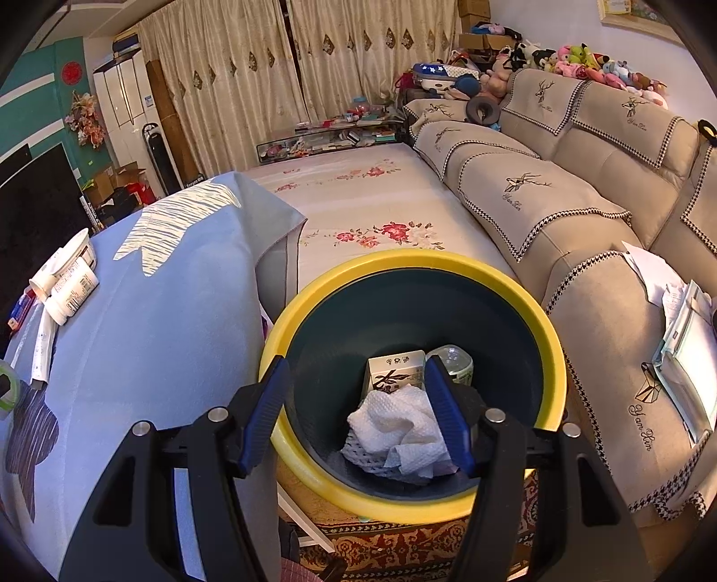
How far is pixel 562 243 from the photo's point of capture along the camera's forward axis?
23.70 inches

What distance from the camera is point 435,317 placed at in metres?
0.300

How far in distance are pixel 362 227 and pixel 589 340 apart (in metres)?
0.980

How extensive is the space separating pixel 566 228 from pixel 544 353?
67.0cm

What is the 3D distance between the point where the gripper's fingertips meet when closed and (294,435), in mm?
83

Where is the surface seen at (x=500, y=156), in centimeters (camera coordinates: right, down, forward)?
(62.8, -59.2, 97.2)

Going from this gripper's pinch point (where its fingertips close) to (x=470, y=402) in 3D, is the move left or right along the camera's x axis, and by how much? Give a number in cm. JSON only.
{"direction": "right", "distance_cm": 3.8}

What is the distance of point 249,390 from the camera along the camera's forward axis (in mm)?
89

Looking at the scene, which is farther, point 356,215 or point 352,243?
point 356,215

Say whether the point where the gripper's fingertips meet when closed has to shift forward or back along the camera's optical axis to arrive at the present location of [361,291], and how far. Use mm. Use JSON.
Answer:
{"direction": "forward", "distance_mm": 145}

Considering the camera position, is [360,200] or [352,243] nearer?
[352,243]

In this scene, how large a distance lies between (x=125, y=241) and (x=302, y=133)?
2343 mm

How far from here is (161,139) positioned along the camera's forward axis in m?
1.628

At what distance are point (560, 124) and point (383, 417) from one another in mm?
1606

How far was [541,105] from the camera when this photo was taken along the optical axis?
3.402 feet

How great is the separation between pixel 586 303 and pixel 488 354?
0.455m

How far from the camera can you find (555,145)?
1.009 metres

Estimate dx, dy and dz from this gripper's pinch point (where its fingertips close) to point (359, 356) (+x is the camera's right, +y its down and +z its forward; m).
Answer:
(0.003, 0.041, 0.203)

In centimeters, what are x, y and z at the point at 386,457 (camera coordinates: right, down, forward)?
(3.4, 18.2, 26.6)

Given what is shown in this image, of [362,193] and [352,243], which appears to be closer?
[352,243]

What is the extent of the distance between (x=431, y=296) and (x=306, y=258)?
2.798 ft

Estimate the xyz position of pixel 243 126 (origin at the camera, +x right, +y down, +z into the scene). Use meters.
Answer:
(-1.093, -1.618, 2.150)

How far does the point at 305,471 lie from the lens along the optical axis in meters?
0.139

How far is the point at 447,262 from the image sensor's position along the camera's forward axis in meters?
0.254

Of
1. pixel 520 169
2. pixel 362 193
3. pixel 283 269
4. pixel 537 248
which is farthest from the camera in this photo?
pixel 362 193

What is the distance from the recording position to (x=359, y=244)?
109.9 centimetres

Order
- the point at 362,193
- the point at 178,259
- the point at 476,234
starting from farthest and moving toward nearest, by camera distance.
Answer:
the point at 362,193 → the point at 476,234 → the point at 178,259
